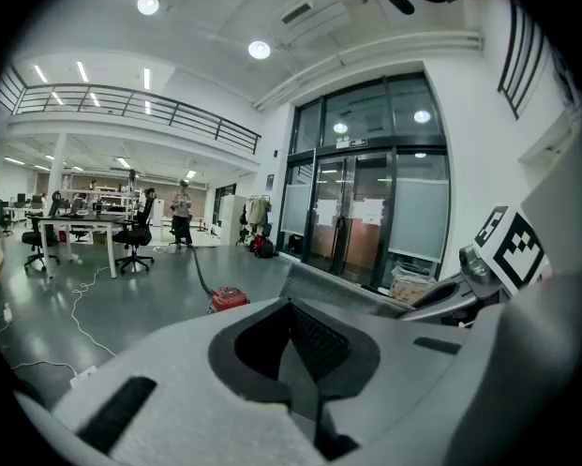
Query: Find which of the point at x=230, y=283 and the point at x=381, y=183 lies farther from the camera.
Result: The point at x=381, y=183.
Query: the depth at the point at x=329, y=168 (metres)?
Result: 2.95 metres.
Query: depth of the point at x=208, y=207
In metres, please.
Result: 7.63 metres.
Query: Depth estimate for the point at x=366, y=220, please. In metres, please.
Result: 2.44 metres.
